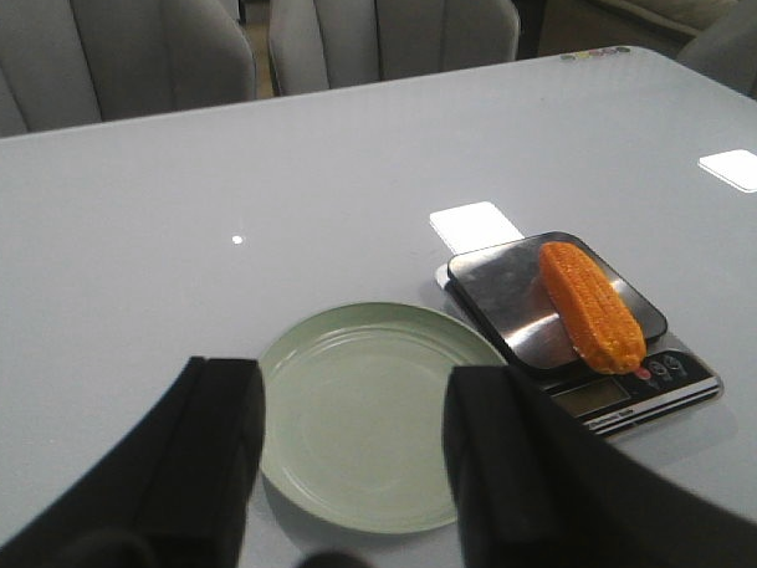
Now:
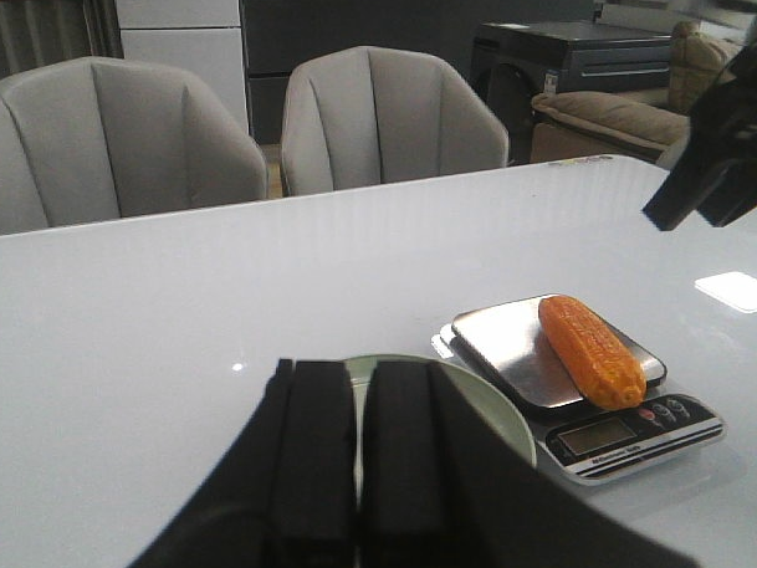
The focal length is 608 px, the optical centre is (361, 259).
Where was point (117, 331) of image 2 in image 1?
[98, 264]
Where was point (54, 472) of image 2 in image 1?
[40, 429]
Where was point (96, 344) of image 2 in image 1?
[77, 280]
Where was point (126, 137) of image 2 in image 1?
[98, 21]
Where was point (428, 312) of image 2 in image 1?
[425, 245]
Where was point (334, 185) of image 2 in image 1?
[329, 75]
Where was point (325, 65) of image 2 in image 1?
out of view
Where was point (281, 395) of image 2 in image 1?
on the gripper
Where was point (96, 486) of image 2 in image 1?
[83, 444]
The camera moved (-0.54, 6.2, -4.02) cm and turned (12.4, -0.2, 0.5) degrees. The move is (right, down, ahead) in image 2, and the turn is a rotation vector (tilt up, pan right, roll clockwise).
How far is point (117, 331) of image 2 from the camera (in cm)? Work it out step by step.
In image 1: (98, 264)
Lens distortion: small
Corrected for the turn = (98, 264) rotated by (-12.4, 0.2, -0.5) degrees = (94, 400)
Parallax in y = 400 − 331 = 69 px
Pixels from centre = 400 − 259 = 141 px
Depth = (focal length × move down − pixels from centre × move ahead) ÷ parallax = (608 × 6.2 − 141 × (-4.02)) ÷ 69 = (3769.6 − (-566.82)) ÷ 69 = 4336.42 ÷ 69 = 62.8 cm
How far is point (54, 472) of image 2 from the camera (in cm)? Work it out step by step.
In image 1: (40, 429)
Lens distortion: small
Corrected for the turn = (40, 429) rotated by (-12.4, 0.2, -0.5) degrees = (16, 585)
Parallax in y = 585 − 472 = 113 px
Pixels from centre = 585 − 259 = 326 px
Depth = (focal length × move down − pixels from centre × move ahead) ÷ parallax = (608 × 6.2 − 326 × (-4.02)) ÷ 113 = (3769.6 − (-1310.52)) ÷ 113 = 5080.12 ÷ 113 = 45.0 cm
